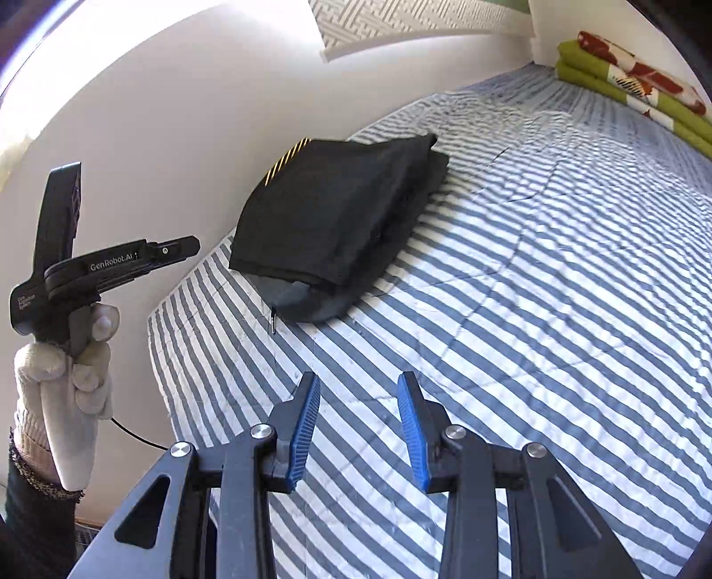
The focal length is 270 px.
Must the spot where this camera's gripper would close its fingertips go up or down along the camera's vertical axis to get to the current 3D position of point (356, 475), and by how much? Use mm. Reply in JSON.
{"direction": "down", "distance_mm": 90}

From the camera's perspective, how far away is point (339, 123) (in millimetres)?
481

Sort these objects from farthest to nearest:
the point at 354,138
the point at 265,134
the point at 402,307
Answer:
the point at 354,138, the point at 265,134, the point at 402,307

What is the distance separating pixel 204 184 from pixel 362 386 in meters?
0.414

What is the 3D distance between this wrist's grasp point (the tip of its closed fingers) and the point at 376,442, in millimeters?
93

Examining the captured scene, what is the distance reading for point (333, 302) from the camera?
268 mm

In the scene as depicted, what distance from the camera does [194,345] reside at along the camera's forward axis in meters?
0.311

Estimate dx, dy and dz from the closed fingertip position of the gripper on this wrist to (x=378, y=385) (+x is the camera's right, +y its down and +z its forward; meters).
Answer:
(0.018, 0.026, 0.089)

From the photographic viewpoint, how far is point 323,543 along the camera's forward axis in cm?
15.5

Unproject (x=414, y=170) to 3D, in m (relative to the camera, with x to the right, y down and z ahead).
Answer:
(0.071, -0.169, 0.301)

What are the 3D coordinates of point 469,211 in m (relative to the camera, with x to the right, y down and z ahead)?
(0.135, -0.115, 0.293)

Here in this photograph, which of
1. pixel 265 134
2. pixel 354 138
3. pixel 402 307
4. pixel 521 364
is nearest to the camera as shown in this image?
pixel 521 364

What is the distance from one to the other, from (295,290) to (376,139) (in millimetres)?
386

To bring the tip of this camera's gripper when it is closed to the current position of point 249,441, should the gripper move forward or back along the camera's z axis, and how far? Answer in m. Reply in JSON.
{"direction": "back", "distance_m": 0.060}

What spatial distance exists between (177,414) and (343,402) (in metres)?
0.213

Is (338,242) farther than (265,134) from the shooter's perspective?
No

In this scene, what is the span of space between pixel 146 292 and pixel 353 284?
0.385 m

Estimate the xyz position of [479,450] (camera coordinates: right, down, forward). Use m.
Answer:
(0.035, 0.040, 0.064)

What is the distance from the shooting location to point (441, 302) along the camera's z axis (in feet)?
0.793

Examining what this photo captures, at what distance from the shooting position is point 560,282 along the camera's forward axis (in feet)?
0.693

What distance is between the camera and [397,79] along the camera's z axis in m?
0.484

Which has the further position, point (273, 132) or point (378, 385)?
point (273, 132)

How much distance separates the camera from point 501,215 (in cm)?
27.6

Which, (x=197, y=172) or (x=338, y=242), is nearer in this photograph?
(x=338, y=242)

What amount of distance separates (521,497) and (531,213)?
31.7 cm

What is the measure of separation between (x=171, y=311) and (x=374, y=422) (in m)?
0.363

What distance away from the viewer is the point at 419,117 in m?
0.488
